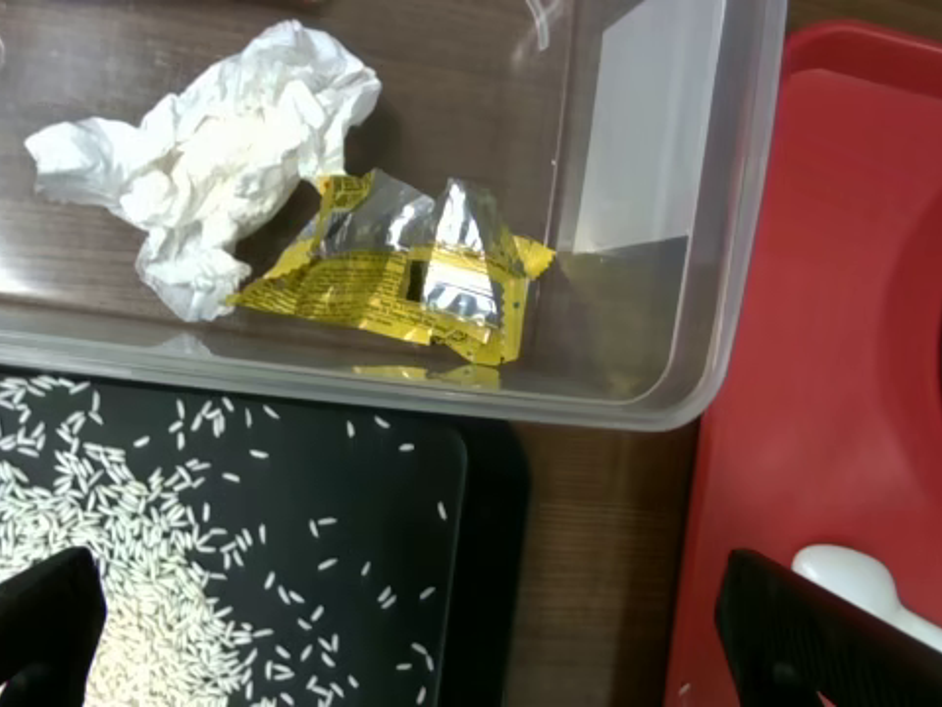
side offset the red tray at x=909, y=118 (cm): right 22.1
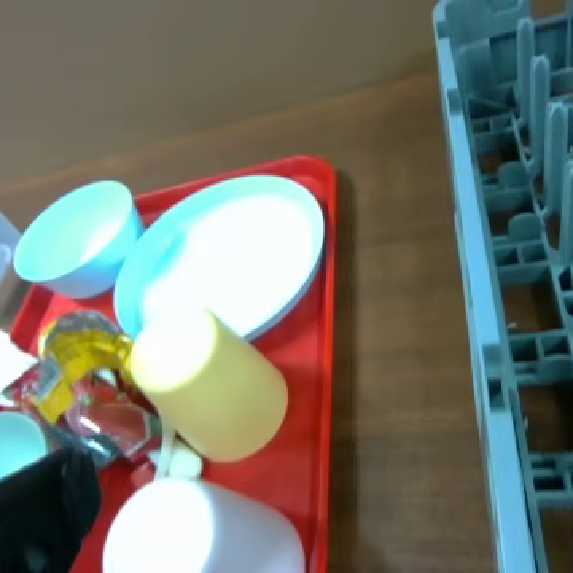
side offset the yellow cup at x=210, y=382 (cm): left 6.8
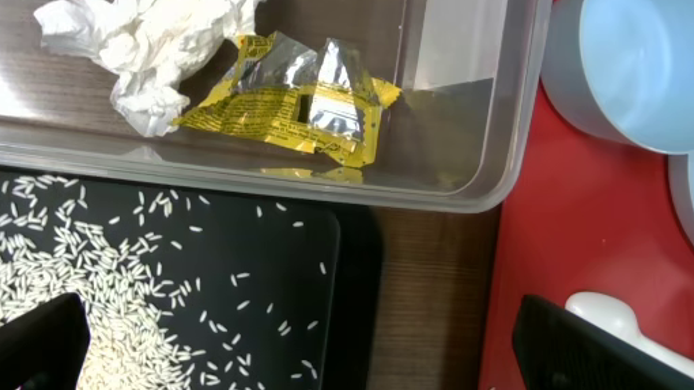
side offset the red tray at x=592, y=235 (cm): right 18.2
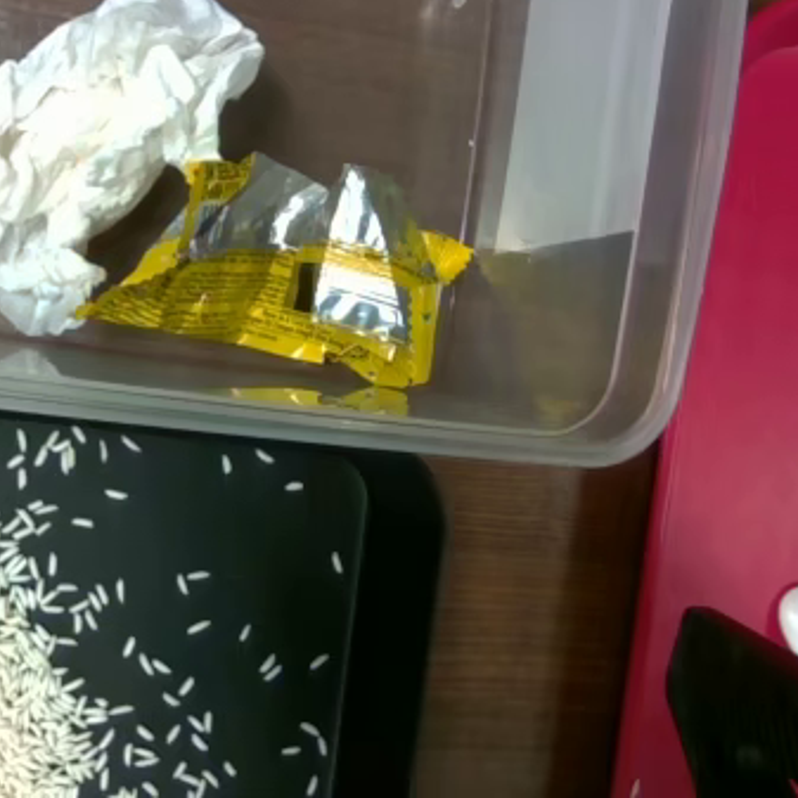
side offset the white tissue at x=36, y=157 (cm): left 6.7
